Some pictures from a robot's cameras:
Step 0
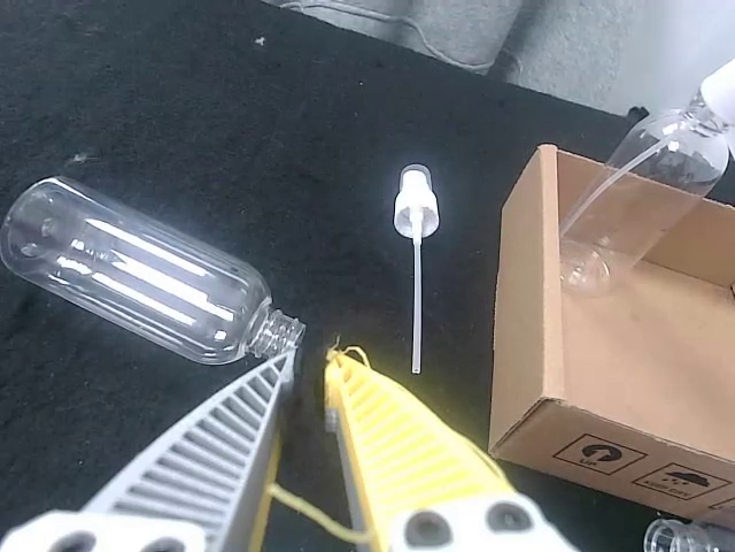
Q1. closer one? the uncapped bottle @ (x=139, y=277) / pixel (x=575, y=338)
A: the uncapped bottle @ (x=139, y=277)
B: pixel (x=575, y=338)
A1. A

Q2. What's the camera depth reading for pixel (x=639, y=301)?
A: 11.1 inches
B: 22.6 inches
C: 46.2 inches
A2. A

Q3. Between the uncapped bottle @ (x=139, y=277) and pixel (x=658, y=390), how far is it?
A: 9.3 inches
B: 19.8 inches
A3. A

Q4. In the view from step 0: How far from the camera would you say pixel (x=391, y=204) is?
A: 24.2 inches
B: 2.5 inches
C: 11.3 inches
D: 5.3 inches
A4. C

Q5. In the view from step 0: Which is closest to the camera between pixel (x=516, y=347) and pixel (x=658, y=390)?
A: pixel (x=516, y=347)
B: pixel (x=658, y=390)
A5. A

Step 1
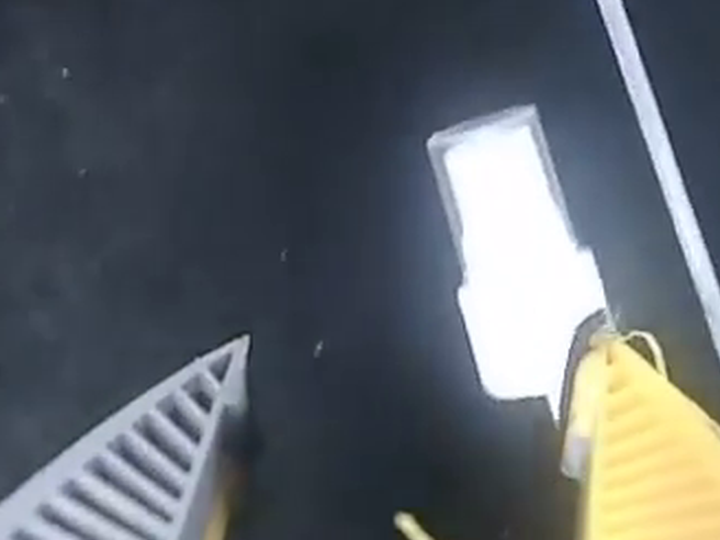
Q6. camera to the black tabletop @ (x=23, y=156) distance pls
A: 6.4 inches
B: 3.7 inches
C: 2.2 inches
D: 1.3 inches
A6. A

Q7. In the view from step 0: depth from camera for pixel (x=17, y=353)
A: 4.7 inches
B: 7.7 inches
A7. B

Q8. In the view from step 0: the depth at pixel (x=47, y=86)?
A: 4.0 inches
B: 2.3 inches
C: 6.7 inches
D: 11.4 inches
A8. D

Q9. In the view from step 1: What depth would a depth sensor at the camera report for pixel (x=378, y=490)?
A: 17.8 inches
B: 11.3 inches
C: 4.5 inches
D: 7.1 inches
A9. D

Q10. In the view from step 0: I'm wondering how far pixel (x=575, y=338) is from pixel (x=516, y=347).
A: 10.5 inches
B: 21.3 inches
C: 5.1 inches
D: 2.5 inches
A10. D

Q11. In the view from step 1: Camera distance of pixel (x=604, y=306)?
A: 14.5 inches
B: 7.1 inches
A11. B

